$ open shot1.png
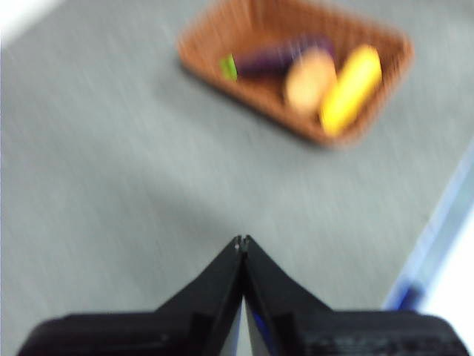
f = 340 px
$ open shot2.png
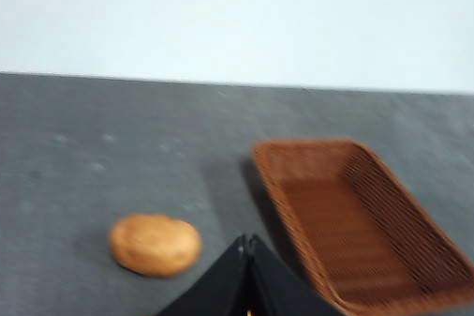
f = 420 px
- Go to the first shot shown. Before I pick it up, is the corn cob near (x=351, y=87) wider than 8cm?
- No.
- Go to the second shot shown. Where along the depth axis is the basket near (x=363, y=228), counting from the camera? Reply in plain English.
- Along the camera's viewing axis, the basket near (x=363, y=228) is 58.1cm out.
